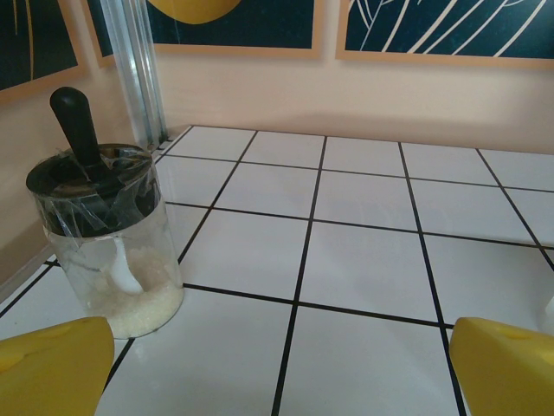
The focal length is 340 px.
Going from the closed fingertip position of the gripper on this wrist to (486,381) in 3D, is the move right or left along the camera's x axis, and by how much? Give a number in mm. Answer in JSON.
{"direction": "right", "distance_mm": 48}

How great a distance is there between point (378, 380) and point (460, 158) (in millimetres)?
330

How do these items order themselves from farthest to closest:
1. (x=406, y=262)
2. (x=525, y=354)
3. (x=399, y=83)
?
(x=399, y=83)
(x=406, y=262)
(x=525, y=354)

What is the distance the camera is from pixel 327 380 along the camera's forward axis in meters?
0.198

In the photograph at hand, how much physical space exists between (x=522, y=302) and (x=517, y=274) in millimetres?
30

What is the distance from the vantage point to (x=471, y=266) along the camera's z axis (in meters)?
0.274

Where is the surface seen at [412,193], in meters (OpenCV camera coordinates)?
(0.145, -0.017, 0.362)

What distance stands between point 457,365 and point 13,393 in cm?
10.1

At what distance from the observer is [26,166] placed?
330 millimetres

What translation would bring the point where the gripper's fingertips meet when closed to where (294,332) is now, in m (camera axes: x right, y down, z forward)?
(0.011, 0.046, 0.131)

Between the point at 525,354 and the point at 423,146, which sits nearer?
the point at 525,354

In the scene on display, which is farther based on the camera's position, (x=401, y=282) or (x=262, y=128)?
(x=262, y=128)

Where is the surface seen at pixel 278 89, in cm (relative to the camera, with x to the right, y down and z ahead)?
(0.4, -16.4, 46.8)

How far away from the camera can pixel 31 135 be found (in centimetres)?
33.2

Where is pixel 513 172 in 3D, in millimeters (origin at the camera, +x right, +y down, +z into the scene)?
(280, -44, 398)

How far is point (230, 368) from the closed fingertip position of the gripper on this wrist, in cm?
12.9

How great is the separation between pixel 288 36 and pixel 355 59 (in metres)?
0.088

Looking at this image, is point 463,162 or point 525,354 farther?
point 463,162

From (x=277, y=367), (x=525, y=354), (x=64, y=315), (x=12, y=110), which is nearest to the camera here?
(x=525, y=354)

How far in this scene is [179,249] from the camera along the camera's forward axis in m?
0.291

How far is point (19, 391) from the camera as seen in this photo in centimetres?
6.2

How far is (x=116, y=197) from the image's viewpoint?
16.7 centimetres

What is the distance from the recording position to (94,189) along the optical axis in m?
0.163

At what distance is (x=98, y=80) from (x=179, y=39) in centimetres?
12.0

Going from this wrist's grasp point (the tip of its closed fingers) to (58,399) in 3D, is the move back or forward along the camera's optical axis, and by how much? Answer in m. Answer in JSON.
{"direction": "back", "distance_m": 0.021}

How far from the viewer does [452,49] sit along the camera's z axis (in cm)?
40.3

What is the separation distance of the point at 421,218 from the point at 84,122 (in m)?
0.288
